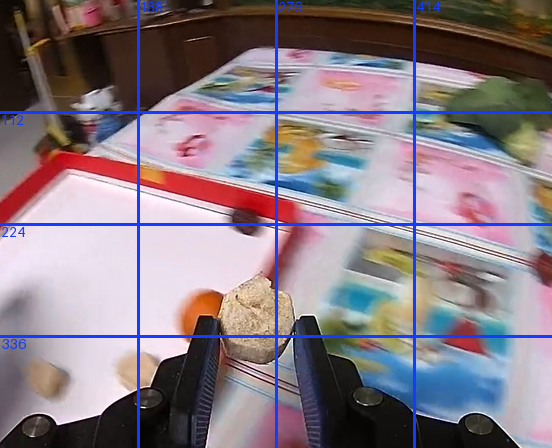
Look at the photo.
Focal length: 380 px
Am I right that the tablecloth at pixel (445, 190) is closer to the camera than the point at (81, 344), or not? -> no
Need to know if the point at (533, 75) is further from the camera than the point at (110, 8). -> no
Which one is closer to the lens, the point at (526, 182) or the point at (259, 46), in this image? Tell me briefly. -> That's the point at (526, 182).
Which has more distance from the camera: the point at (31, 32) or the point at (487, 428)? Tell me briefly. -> The point at (31, 32) is farther.
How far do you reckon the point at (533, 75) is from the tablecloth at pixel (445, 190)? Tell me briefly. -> Best guess: 99.6 cm.
